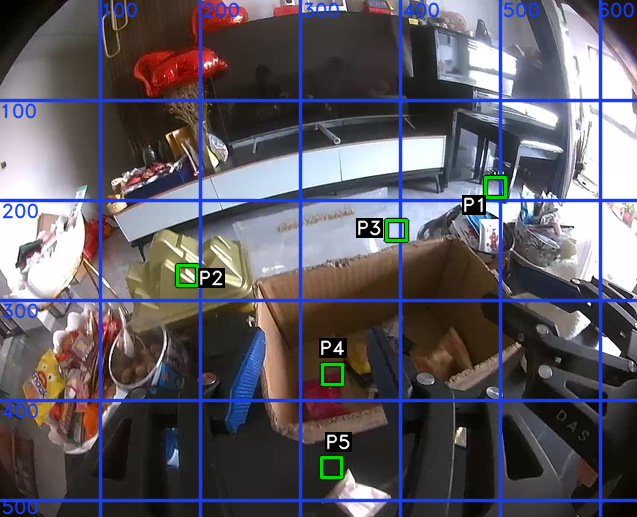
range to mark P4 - 30.1cm.
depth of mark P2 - 28.5cm.
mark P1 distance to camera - 142.0cm.
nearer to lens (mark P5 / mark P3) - Mark P5.
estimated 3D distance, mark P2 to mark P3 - 107.5cm.
